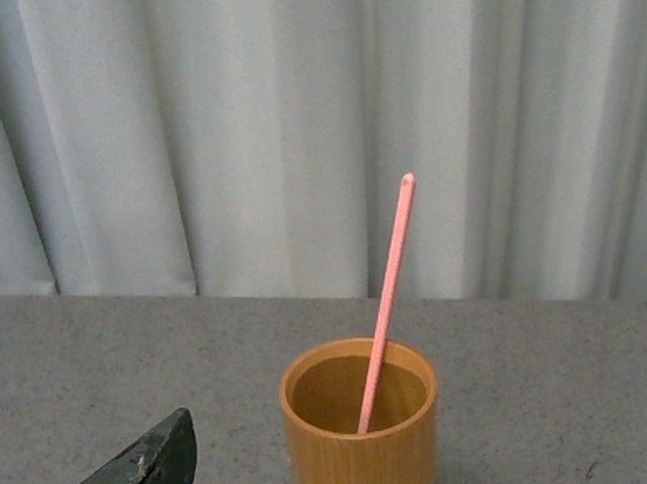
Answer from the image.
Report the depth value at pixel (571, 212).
The depth is 24.0 inches.
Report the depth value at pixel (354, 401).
The depth is 15.3 inches.
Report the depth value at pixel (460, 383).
The depth is 20.8 inches.
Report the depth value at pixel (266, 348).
The depth is 23.2 inches.
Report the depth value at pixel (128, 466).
The depth is 3.4 inches.
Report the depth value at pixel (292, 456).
The depth is 13.3 inches.
